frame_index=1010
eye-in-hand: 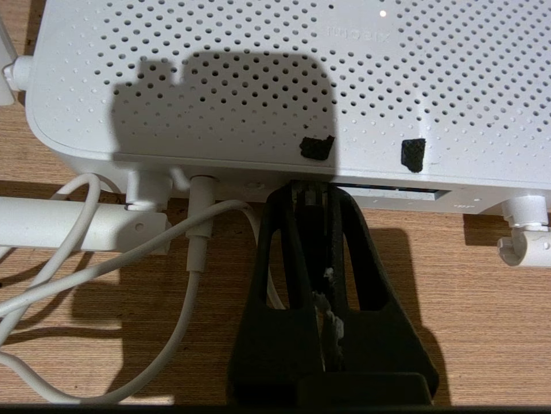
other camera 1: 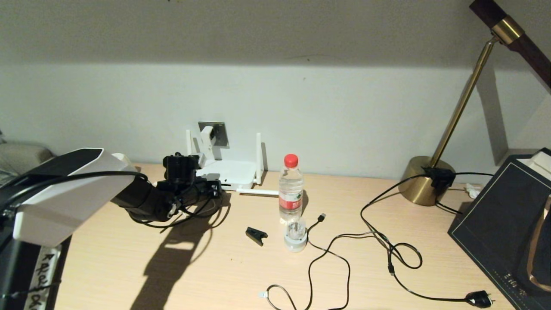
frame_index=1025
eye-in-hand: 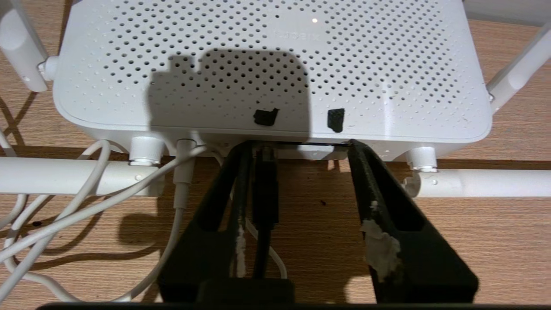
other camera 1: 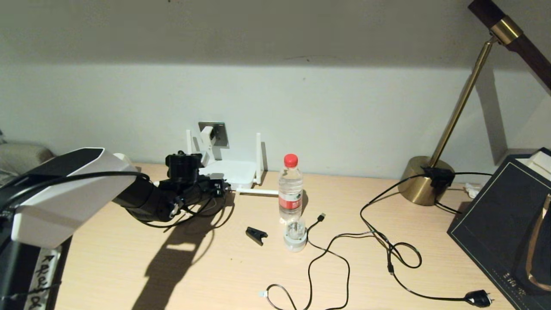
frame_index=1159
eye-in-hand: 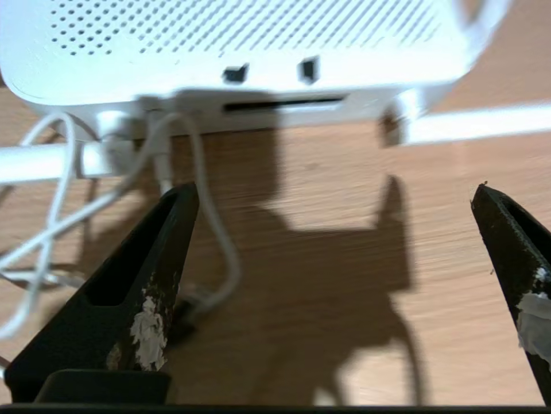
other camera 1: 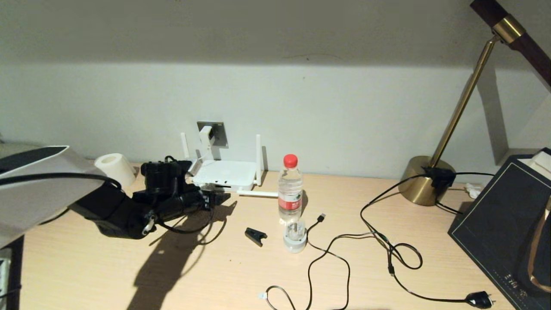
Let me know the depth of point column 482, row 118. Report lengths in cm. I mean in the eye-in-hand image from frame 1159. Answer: 15.8 cm
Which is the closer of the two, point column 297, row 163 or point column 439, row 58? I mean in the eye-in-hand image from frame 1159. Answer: Point column 439, row 58
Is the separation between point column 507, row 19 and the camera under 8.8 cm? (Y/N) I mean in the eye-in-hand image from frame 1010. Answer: N
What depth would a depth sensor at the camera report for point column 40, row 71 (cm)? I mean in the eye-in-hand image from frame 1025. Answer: 11.9 cm
